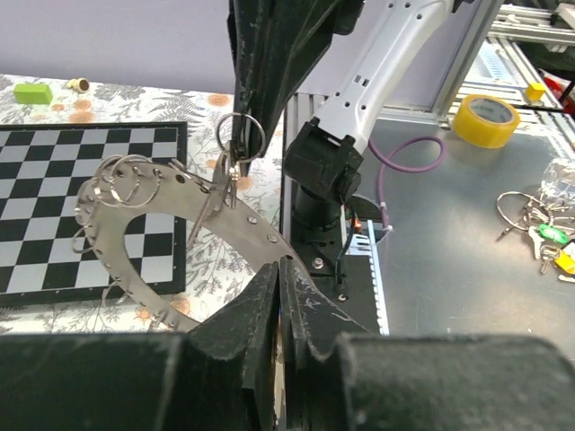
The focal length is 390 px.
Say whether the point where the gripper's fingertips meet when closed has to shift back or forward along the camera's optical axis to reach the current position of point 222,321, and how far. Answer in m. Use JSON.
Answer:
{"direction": "back", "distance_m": 0.066}

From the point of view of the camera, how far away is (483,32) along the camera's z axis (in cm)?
64.1

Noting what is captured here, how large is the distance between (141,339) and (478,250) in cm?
59.2

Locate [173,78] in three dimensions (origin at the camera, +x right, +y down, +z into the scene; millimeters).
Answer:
(-219, -264, 743)

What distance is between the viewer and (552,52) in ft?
3.78

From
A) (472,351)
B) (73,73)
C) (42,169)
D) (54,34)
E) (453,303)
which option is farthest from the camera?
(73,73)

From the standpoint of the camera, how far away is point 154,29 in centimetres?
67.4

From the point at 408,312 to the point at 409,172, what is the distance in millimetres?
259

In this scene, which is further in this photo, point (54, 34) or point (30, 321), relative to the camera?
point (54, 34)

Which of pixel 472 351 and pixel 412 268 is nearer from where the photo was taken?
pixel 472 351

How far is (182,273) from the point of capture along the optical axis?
0.46m

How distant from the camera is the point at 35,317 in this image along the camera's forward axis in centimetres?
42.4

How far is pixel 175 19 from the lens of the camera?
0.66m

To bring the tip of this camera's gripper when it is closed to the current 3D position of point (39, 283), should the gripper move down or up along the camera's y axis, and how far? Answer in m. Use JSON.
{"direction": "down", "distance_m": 0.056}

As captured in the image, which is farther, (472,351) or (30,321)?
(30,321)

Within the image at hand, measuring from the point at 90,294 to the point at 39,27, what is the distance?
53.2cm

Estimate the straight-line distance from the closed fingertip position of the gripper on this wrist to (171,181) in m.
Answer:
0.06

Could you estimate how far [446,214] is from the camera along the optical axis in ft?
1.94

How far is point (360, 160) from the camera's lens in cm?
45.7

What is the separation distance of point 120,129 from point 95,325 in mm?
325

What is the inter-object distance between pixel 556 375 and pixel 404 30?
0.45m

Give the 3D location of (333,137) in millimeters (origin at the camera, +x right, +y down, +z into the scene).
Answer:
(52, -88, 438)

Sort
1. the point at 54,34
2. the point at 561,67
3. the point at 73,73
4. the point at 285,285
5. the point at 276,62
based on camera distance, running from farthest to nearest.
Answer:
the point at 561,67 → the point at 73,73 → the point at 54,34 → the point at 276,62 → the point at 285,285

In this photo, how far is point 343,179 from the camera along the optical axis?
0.44 metres

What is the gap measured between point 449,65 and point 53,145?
2.226 feet

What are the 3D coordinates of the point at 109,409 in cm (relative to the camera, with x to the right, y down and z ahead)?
(-1.4, 1.5, 2.9)

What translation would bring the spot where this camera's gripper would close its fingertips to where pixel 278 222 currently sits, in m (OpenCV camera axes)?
(-0.009, -0.011, 0.401)
